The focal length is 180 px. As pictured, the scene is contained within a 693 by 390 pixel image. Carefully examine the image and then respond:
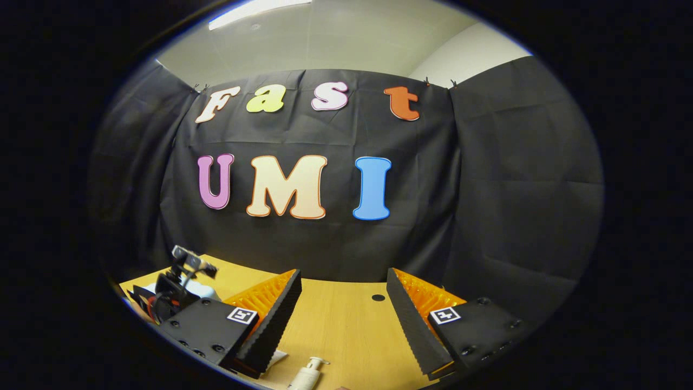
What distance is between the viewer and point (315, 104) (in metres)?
0.837

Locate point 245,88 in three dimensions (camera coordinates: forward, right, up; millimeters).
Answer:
(808, -705, 882)

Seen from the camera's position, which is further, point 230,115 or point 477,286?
point 230,115

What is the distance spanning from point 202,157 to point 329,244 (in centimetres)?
94.4

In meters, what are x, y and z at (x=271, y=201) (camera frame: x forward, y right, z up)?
(0.783, -0.362, -0.013)

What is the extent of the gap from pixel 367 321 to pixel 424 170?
0.814 metres

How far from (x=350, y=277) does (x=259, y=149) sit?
88.9 centimetres

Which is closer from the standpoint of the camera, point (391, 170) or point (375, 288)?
point (375, 288)

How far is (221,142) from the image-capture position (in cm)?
76.7

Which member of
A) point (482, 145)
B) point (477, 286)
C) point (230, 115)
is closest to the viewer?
point (477, 286)

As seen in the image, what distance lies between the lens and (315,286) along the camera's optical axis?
27.45 inches

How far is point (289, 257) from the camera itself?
0.785 m

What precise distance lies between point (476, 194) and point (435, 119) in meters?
0.545

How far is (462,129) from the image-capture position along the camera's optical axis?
0.786 meters

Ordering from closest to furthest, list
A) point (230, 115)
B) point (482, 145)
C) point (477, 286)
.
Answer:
point (477, 286) → point (482, 145) → point (230, 115)

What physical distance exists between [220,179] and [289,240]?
53.3 centimetres

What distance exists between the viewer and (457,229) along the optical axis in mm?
811

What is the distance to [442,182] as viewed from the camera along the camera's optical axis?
828 mm

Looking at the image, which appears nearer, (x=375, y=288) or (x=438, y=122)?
(x=375, y=288)

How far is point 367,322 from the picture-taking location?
45.1 centimetres

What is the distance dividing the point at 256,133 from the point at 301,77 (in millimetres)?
541

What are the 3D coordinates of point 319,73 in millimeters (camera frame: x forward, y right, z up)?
(854, -179, 953)

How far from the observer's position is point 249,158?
780 millimetres
